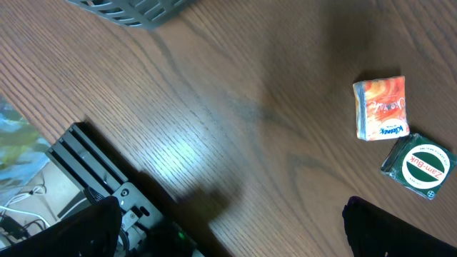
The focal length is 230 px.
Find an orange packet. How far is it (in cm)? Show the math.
Pixel: (380, 93)
Opposite edges: (378, 79), (383, 138)
Apparent span = sqrt((383 - 378)^2 + (138 - 79)^2) = 59 px
True span ≈ 7.1 cm
Depth = focal length * true span / apparent span = 230 * 7.1 / 59 = 27.7 cm
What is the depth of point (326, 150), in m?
0.310
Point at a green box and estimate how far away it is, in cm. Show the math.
Pixel: (419, 163)
Opposite edges: (405, 186), (432, 141)
Apparent span = sqrt((432 - 405)^2 + (186 - 141)^2) = 52 px
True span ≈ 6.4 cm
Depth = focal length * true span / apparent span = 230 * 6.4 / 52 = 28.3 cm
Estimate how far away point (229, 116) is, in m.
0.312
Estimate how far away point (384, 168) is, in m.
0.300
